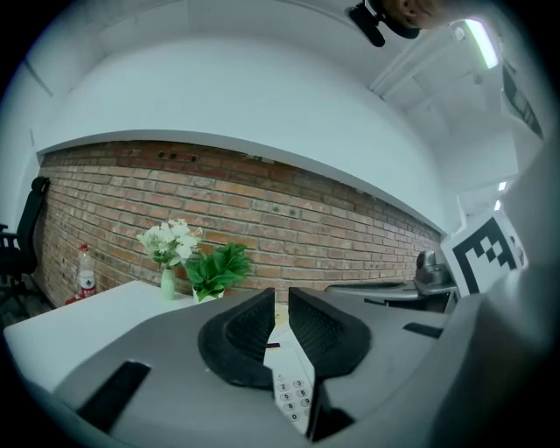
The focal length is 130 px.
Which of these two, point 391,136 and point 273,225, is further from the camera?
point 391,136

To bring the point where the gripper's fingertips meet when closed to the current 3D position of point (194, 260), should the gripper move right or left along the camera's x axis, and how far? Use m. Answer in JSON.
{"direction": "left", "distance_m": 0.277}

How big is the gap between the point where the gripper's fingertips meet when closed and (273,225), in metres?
0.511

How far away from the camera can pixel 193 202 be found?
0.534m

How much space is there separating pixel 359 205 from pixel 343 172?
0.962ft

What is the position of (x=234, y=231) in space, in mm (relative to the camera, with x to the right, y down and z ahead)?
(-199, 33, 569)

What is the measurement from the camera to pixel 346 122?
669 mm

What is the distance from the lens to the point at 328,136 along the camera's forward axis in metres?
0.604

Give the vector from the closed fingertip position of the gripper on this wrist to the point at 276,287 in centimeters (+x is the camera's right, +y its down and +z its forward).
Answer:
(-2.6, 24.5, 47.6)

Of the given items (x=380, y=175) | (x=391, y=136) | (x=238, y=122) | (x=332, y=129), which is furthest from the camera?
(x=391, y=136)

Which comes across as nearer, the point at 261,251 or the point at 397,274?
the point at 261,251

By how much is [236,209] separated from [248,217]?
6.3 centimetres

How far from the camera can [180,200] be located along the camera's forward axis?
0.519 metres

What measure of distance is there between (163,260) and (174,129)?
0.534 m

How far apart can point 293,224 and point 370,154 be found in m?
0.673

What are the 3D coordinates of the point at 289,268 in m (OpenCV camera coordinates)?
(0.045, 0.212, 0.614)

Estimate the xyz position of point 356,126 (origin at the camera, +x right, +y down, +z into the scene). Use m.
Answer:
(0.512, -0.653, 0.692)

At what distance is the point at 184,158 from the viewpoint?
53.6 cm

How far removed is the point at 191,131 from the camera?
429 millimetres

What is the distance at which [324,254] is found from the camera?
2.204 ft

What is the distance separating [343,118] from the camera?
668 millimetres

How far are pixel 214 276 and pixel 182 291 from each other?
0.877 feet

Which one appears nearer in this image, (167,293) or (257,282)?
(167,293)

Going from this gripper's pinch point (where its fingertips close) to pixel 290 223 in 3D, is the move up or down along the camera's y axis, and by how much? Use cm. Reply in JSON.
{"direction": "up", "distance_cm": 5.6}

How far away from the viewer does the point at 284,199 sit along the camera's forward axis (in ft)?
2.120

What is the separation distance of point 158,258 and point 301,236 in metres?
0.600

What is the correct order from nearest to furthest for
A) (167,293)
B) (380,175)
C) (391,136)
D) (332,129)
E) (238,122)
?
(167,293) < (238,122) < (332,129) < (380,175) < (391,136)
